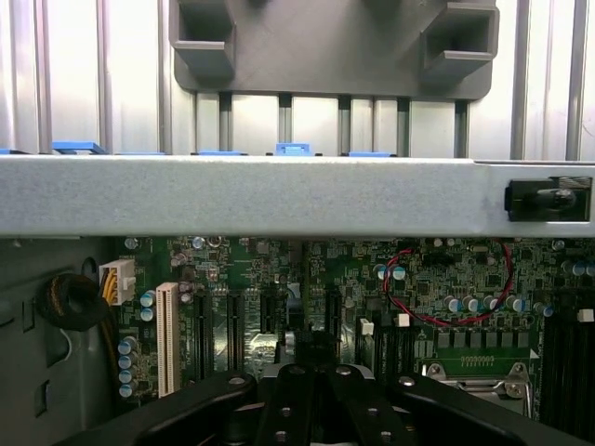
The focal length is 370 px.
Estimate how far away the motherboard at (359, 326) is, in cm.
23.7
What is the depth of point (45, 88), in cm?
23.7
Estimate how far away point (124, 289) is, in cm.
21.0
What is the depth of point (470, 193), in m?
0.078
